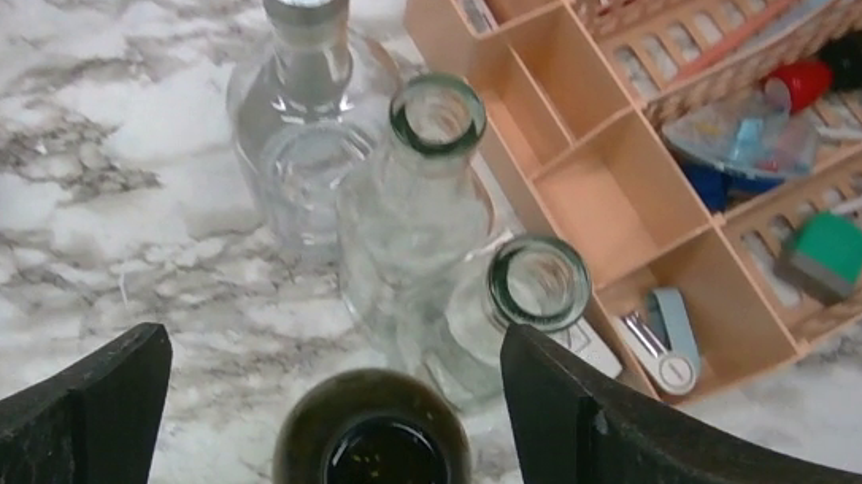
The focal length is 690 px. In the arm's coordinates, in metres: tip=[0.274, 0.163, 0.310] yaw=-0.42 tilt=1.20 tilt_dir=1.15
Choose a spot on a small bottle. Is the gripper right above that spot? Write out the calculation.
Small bottle: at (416, 213)
Going straight down, the gripper lands at: (349, 400)
Offset right in the image ≈ 0.024 m
Offset up in the image ≈ 0.063 m
Image right, in the arm's axes = (cos(yaw), sin(yaw)) = (cos(-0.42), sin(-0.42)) = (0.913, -0.408)
Image up, in the arm's axes = (-sin(yaw), cos(yaw)) = (0.408, 0.913)
Move = offset right × image right + offset up × image up = 0.024 × (0.913, -0.408) + 0.063 × (0.408, 0.913) = (0.048, 0.048) m
Target = tip + move = (0.274, 0.163) + (0.048, 0.048) = (0.322, 0.211) m
Length of the move = √(0.048² + 0.048²) = 0.068 m
Lined up (within 0.02 m)? 0.068 ≥ 0.02, so no
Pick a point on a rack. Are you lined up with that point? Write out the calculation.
Rack: at (575, 54)
Going straight down, the gripper lands at: (349, 400)
Offset right in the image ≈ 0.137 m
Offset up in the image ≈ 0.225 m
Image right, in the arm's axes = (cos(yaw), sin(yaw)) = (cos(-0.42), sin(-0.42)) = (0.913, -0.408)
Image up, in the arm's axes = (-sin(yaw), cos(yaw)) = (0.408, 0.913)
Move = offset right × image right + offset up × image up = 0.137 × (0.913, -0.408) + 0.225 × (0.408, 0.913) = (0.217, 0.150) m
Target = tip + move = (0.274, 0.163) + (0.217, 0.150) = (0.491, 0.313) m
Length of the move = √(0.217² + 0.150²) = 0.264 m
Lined up (within 0.02 m)? 0.264 ≥ 0.02, so no
